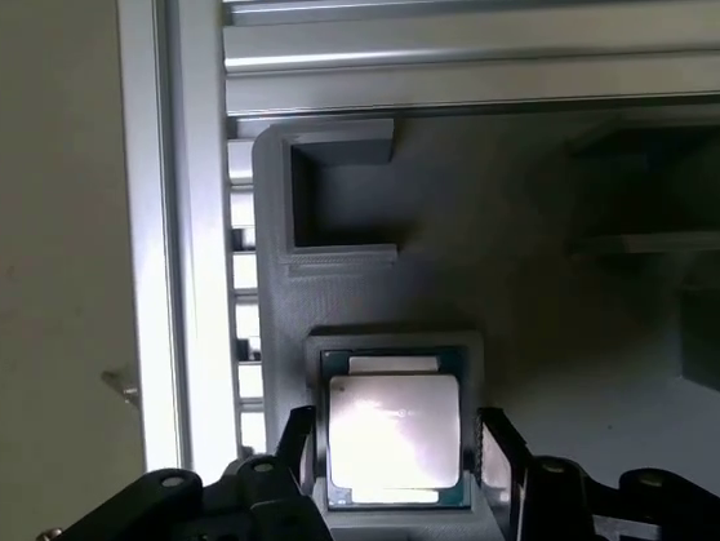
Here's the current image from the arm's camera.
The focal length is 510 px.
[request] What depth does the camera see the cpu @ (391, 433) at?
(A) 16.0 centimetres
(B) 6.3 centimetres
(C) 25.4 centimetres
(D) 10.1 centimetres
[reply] A
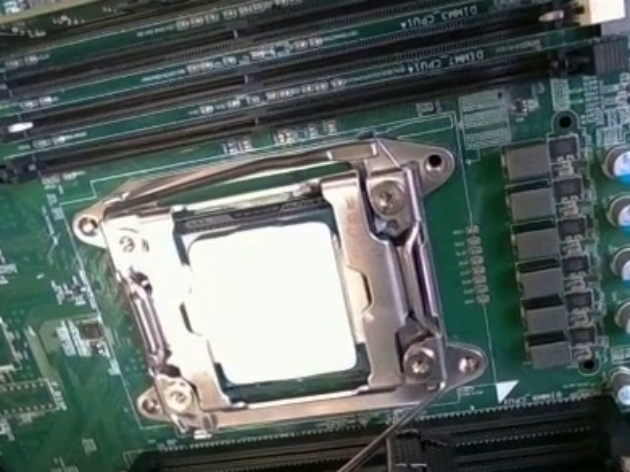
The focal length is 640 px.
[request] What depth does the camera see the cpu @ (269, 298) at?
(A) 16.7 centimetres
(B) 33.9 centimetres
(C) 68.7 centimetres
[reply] A
